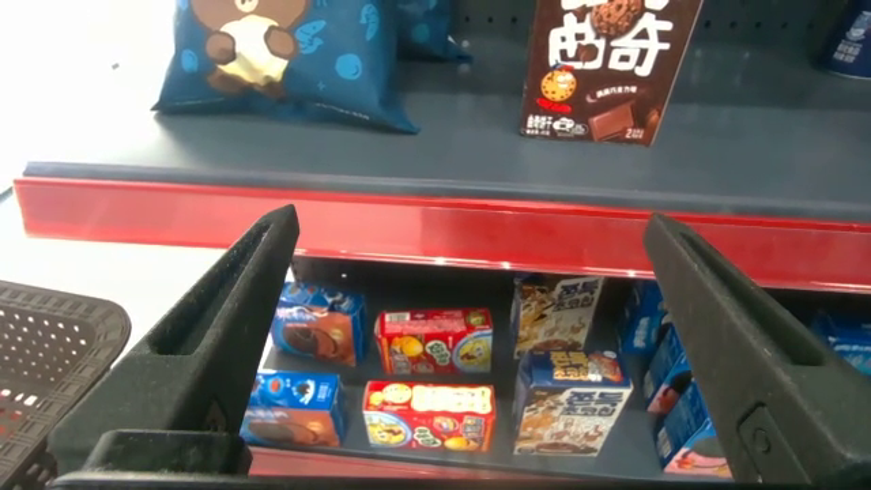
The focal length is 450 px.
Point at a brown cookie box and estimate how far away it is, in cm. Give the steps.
Position in the image: (606, 42)
Opposite edges: (529, 62), (676, 73)
Span in pixels = √((676 - 529)² + (73 - 62)²) = 147 px
Actual span ≈ 8.7 cm
Depth = focal length × actual span / span in pixels = 450 × 8.7 / 147 = 26.6 cm
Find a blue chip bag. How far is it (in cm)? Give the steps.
Position in the image: (282, 59)
Opposite edges: (175, 47), (395, 66)
Span in pixels = √((395 - 175)² + (66 - 47)²) = 221 px
Actual span ≈ 14.1 cm
Depth = focal length × actual span / span in pixels = 450 × 14.1 / 221 = 28.7 cm
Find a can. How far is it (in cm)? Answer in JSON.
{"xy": [845, 59], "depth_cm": 38.4}
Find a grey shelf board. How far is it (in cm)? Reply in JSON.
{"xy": [760, 150], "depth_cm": 30.1}
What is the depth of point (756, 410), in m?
0.081
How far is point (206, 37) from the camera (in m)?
0.276
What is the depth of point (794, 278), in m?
0.260
